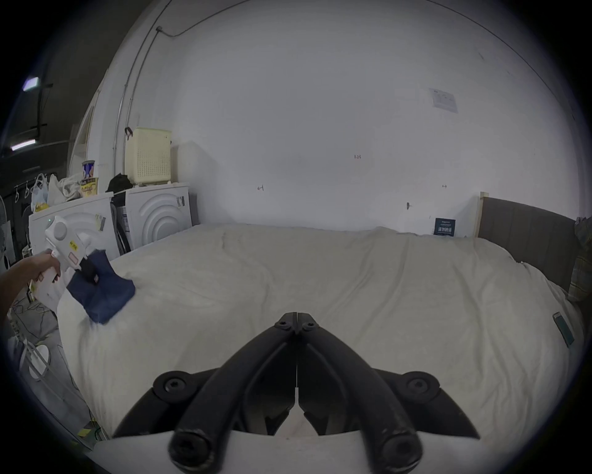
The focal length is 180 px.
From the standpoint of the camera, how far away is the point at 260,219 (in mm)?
1236

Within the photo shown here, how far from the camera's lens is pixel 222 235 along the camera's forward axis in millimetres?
874

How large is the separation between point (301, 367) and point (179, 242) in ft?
3.043

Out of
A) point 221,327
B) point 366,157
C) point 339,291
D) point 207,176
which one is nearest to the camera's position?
point 221,327

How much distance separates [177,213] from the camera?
3.621 ft

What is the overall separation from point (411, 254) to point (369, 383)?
2.390 ft

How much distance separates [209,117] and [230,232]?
1.047m

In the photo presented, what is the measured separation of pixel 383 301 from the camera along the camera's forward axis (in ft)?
1.203

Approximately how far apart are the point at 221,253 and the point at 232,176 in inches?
31.06

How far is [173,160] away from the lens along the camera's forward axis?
1330 millimetres

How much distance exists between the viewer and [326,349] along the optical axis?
64 mm

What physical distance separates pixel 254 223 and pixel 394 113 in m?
1.231

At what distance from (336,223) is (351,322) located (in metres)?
0.845

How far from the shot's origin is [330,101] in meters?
0.895

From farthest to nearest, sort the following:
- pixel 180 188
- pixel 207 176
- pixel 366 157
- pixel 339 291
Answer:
pixel 207 176, pixel 180 188, pixel 366 157, pixel 339 291

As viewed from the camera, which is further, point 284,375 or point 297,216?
point 297,216

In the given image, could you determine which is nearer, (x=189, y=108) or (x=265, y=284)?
(x=265, y=284)

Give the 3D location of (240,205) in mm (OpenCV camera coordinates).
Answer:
(-414, -238, 1252)

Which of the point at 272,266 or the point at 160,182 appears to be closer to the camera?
the point at 272,266

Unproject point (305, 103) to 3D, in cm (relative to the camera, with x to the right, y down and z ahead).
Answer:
(6.0, -87.8, 93.9)

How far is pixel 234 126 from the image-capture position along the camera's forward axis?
43.18 inches

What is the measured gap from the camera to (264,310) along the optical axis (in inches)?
13.92

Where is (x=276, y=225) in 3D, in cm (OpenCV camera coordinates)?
(-13.6, -8.3, 121.4)
